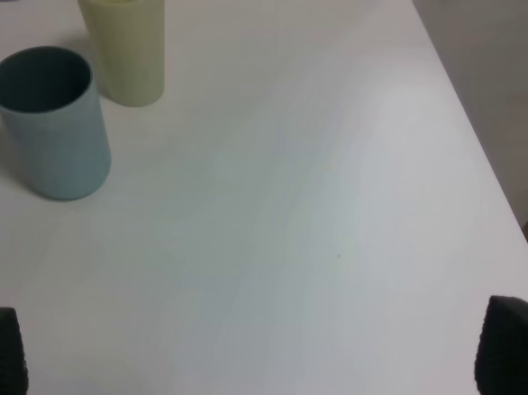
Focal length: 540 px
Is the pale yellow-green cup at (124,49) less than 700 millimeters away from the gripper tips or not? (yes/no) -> yes
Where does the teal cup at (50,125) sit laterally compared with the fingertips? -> Should be 12.4 centimeters to the left.
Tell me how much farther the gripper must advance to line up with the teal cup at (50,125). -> Close to 25.0 centimeters.
